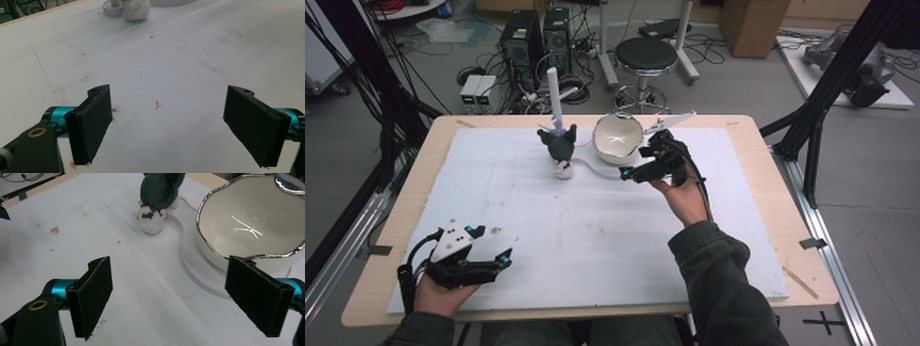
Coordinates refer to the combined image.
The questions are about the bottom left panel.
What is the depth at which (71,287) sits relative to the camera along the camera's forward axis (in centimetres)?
6.9

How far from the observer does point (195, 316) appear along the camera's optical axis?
0.217 m

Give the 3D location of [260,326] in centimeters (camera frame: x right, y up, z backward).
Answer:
(5.3, -3.3, -7.6)

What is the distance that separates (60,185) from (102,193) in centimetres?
14.7

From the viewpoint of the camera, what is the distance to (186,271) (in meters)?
0.253

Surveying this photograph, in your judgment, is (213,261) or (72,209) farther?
(72,209)

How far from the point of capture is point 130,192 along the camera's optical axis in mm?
385

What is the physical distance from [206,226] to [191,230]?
0.042 meters

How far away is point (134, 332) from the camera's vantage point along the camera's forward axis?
8.32 inches

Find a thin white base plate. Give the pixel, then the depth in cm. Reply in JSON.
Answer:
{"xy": [201, 270], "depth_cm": 23.9}

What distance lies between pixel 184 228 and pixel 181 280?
99 millimetres

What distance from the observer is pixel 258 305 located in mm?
77

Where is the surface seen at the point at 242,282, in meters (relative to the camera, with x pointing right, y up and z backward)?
(0.051, -0.013, -0.088)

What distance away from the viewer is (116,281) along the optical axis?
25.5 cm

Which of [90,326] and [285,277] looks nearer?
[90,326]

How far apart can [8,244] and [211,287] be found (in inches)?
16.25

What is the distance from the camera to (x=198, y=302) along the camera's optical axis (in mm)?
226
